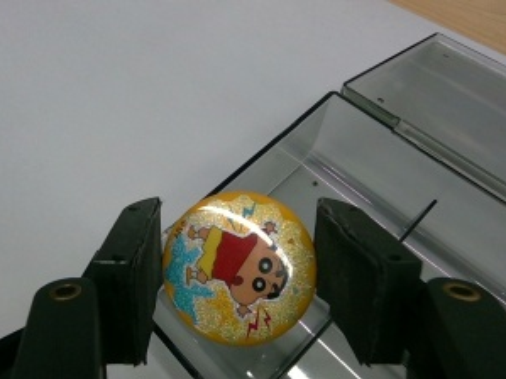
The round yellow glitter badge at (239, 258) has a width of 1.5 in.
